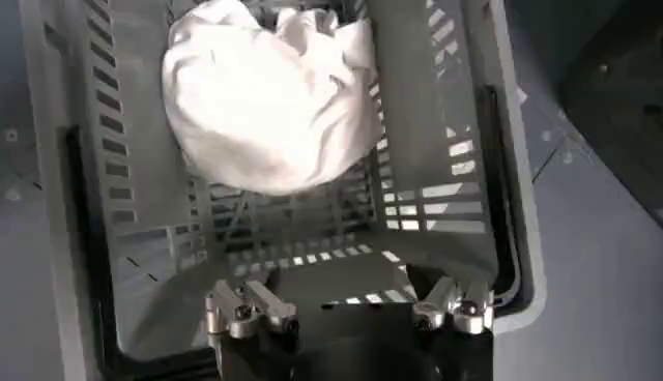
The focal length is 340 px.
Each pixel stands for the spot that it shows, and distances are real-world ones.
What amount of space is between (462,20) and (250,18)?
0.780 feet

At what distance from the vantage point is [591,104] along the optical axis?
19.08 inches

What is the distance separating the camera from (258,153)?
0.36 metres

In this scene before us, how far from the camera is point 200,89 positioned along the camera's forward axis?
332 mm

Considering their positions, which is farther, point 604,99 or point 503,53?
point 604,99

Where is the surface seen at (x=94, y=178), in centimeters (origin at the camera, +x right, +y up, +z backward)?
(-14.5, 0.8, -21.0)

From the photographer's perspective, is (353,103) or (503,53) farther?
(353,103)

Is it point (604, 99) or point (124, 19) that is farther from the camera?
point (604, 99)

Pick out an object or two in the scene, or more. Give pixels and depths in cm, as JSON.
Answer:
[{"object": "crumpled white cloth", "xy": [271, 88], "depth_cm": 35.6}]

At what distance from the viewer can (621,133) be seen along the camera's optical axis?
1.561 ft

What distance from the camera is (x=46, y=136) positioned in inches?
7.21

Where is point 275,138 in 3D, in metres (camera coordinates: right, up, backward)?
(-0.057, 0.055, -0.360)

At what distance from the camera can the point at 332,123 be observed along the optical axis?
0.39 meters

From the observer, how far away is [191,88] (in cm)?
33.0

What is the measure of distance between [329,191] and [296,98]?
0.13 meters

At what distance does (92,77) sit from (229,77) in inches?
5.28

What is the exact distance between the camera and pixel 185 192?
14.73 inches

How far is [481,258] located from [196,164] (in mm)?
292
